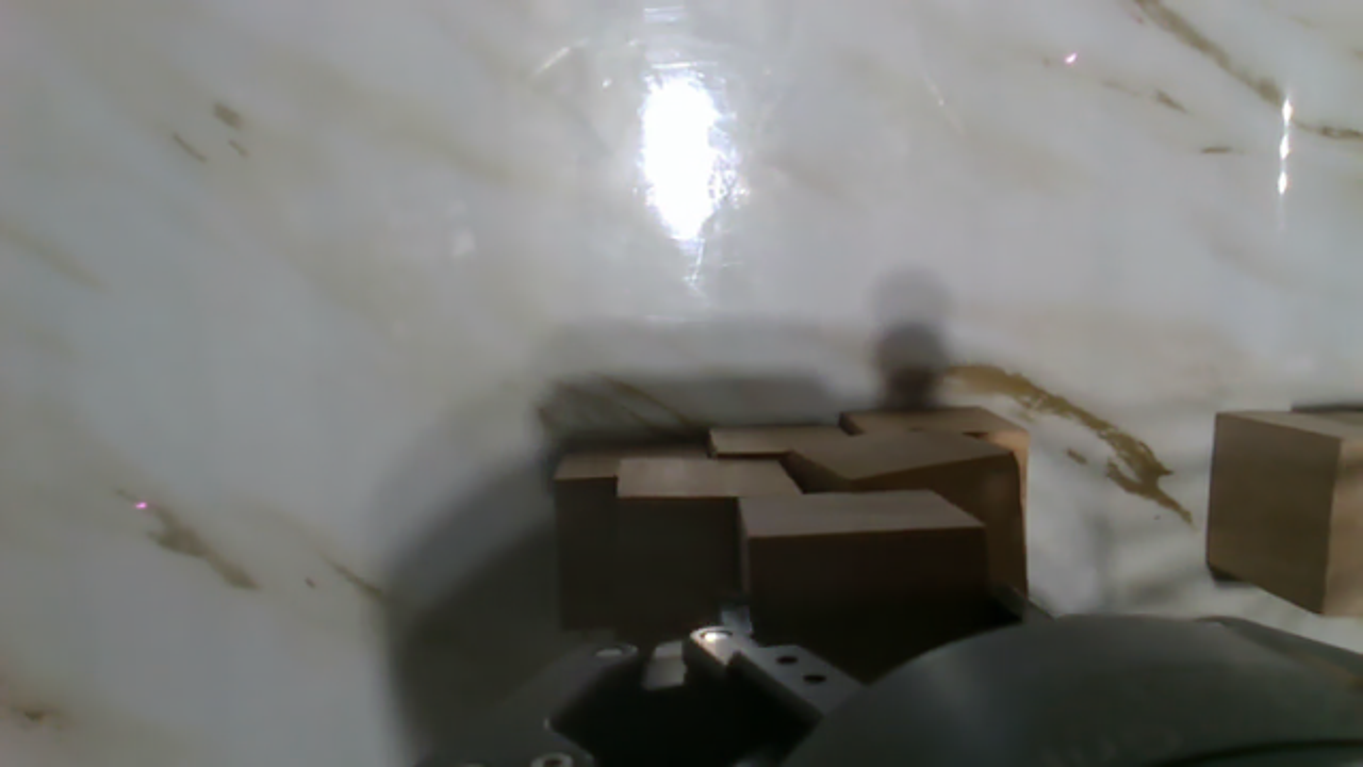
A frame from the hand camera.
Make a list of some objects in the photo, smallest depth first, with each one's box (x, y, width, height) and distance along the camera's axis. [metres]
- brown wooden block: [739, 492, 264, 188]; 0.180 m
- brown wooden block: [615, 458, 184, 183]; 0.233 m
- brown wooden block: [786, 430, 243, 164]; 0.245 m
- brown wooden block: [554, 445, 151, 184]; 0.289 m
- brown wooden block: [709, 426, 139, 32]; 0.291 m
- brown wooden block: [1208, 411, 155, 205]; 0.317 m
- brown wooden block: [841, 407, 188, 89]; 0.323 m

